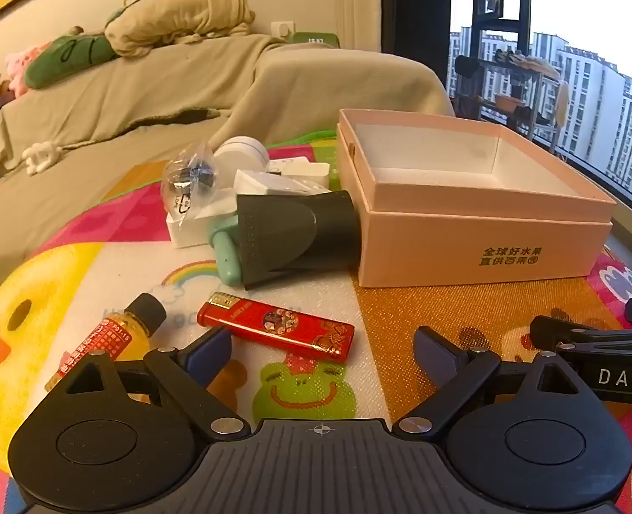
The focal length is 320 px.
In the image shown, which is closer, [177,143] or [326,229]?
[326,229]

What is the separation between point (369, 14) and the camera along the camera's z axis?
0.66m

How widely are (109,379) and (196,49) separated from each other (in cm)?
107.9

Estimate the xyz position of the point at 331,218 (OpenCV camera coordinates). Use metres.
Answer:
(0.010, -0.024, 0.198)

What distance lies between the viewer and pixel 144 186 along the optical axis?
31.9 cm

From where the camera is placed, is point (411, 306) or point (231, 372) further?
point (411, 306)

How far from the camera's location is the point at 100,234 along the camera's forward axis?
235mm

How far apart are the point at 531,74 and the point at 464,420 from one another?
2537 mm

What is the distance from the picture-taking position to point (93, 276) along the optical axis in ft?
0.62

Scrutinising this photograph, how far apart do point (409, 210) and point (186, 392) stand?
6.09 inches

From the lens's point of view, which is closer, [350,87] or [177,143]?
[350,87]

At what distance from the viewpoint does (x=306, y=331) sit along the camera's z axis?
15.2cm

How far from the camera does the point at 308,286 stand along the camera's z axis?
19.4 cm

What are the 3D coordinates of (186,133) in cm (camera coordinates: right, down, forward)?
(-34.9, -33.3, 77.3)

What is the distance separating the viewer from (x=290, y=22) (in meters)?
1.02

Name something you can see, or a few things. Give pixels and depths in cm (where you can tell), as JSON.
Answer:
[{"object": "clear plastic bag", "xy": [190, 178]}, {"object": "black cap", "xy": [147, 313], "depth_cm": 14.3}, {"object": "beige-covered sofa", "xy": [128, 92], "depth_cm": 83.2}, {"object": "red lighter", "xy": [277, 326], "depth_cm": 15.4}, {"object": "pink open box", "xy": [482, 238], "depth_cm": 18.9}, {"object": "dark grey nozzle", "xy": [294, 233], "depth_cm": 19.8}]

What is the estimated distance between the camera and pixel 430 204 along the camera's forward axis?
7.05 inches

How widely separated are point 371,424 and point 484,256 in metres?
0.17
